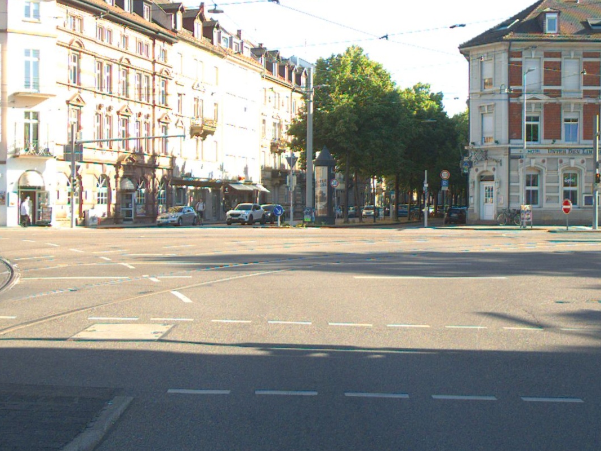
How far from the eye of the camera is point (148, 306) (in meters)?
12.0

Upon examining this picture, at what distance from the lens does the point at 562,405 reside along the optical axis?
6.78 m

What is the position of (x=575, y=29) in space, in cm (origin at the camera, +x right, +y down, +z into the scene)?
(1780, -1204, 5806)

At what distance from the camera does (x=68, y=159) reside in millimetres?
58619

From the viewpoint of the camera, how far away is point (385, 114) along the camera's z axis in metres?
69.2

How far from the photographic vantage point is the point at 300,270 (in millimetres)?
18077

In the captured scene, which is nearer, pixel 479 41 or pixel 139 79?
pixel 479 41

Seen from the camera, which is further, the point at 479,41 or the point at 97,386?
the point at 479,41

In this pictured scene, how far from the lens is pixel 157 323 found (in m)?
10.4

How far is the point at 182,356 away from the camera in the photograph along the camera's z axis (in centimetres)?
845

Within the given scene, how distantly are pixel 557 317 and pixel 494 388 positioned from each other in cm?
456

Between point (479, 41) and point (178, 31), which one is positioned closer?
point (479, 41)

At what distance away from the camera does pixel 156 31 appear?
7247 cm

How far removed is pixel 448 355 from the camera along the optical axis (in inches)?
348

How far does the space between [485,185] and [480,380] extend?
5270 cm

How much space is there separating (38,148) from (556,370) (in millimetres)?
53884

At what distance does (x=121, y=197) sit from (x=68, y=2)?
15.3m

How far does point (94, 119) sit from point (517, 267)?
49.7 metres

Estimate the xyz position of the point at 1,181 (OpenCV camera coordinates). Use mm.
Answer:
(-18794, -2628, 57493)

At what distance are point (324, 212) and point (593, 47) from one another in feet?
69.5

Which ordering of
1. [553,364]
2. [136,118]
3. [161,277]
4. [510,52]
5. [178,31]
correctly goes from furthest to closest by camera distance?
[178,31] > [136,118] > [510,52] > [161,277] > [553,364]

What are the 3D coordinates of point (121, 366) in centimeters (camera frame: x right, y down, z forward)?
(-154, 116, 792)

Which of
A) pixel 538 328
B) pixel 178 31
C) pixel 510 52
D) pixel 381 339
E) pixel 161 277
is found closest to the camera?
pixel 381 339
